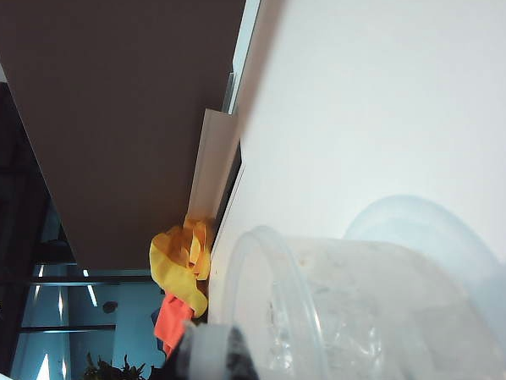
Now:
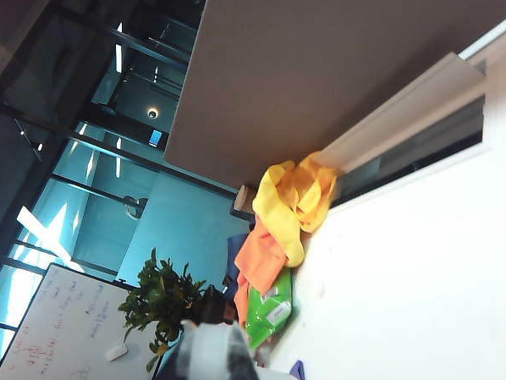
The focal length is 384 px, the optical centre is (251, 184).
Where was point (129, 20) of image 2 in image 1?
hidden
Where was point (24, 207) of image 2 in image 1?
[0, 375]
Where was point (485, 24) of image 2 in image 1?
[218, 82]
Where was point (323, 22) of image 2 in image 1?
[115, 118]
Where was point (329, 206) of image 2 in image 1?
[209, 252]
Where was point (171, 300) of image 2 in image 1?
out of view
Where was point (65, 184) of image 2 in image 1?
[39, 333]
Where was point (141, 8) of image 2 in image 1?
hidden
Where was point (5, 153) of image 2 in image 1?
out of view
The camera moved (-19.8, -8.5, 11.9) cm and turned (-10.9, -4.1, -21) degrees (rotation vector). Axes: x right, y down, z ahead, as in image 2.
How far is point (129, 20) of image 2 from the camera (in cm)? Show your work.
Match in image 1: hidden, so can't triangulate
Depth by eye: about 479.0 cm
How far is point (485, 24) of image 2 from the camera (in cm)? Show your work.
Match in image 1: (218, 82)
Lens distortion: small
With the camera's turn undone = (218, 82) rotated by (10.9, 4.1, 21) degrees = (299, 0)
Disparity in x = 299 - 485 = -186 px
Pixels from centre = 299 - 251 = 48 px
Depth = (focal length * move right - pixels from centre * move ahead) / disparity = (384 * (-19.8) - 48 * 11.9) / (-186) = (-7603.2 - 571.2) / (-186) = -8174.4 / (-186) = 43.9 cm
